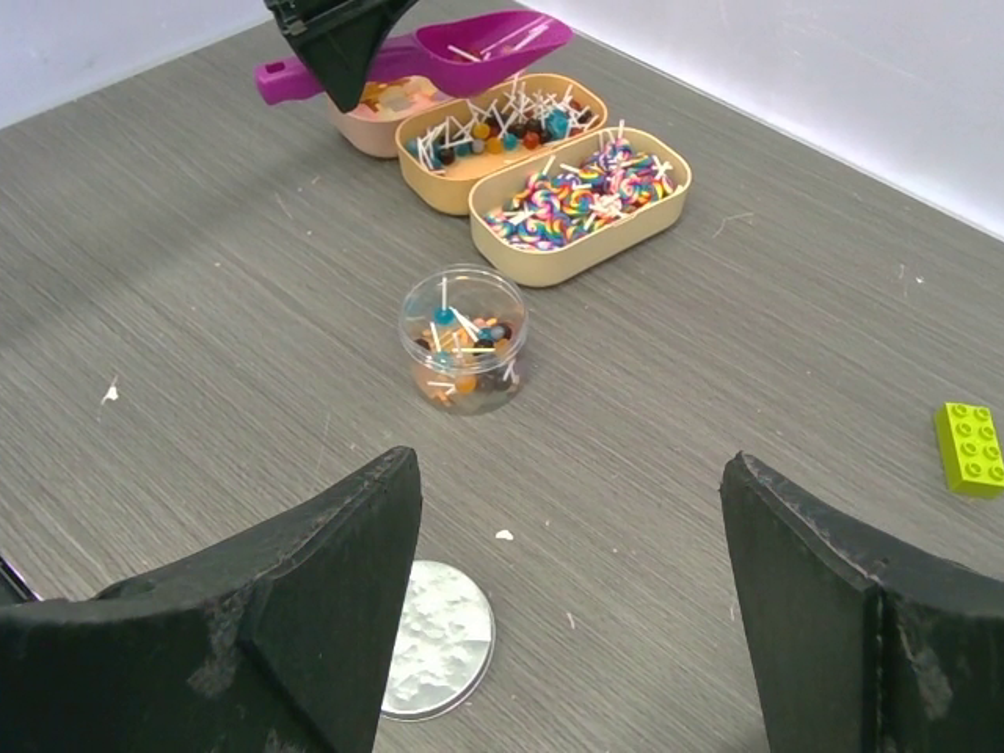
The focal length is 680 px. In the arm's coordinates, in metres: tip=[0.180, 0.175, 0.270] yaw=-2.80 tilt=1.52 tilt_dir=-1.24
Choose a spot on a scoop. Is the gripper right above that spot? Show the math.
Scoop: pixel (472, 50)
Spot straight below the gripper: (532, 717)
Error right in the image ≈ -0.065 m
Error up in the image ≈ 0.421 m
Image right, in the arm's axes = (cos(yaw), sin(yaw)) = (cos(-2.80), sin(-2.80)) = (-0.942, -0.335)
Image up, in the arm's axes = (-sin(yaw), cos(yaw)) = (0.335, -0.942)
Move = error right * image right + error up * image up = -0.065 * (-0.942, -0.335) + 0.421 * (0.335, -0.942) = (0.202, -0.375) m
Goal = tip + move = (0.180, 0.175) + (0.202, -0.375) = (0.382, -0.200) m
Distance to move = sqrt(0.202^2 + (-0.375)^2) = 0.426 m
Lined up (within 0.02 m)? 0.426 >= 0.02, so no
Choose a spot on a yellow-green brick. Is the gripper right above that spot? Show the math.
Yellow-green brick: pixel (967, 435)
Spot straight below the gripper: (532, 717)
Error right in the image ≈ 0.291 m
Error up in the image ≈ 0.176 m
Image right, in the arm's axes = (cos(yaw), sin(yaw)) = (cos(-2.80), sin(-2.80)) = (-0.942, -0.335)
Image up, in the arm's axes = (-sin(yaw), cos(yaw)) = (0.335, -0.942)
Move = error right * image right + error up * image up = 0.291 * (-0.942, -0.335) + 0.176 * (0.335, -0.942) = (-0.215, -0.263) m
Goal = tip + move = (0.180, 0.175) + (-0.215, -0.263) = (-0.035, -0.088) m
Distance to move = sqrt((-0.215)^2 + (-0.263)^2) = 0.340 m
Lined up (within 0.02 m)? 0.340 >= 0.02, so no
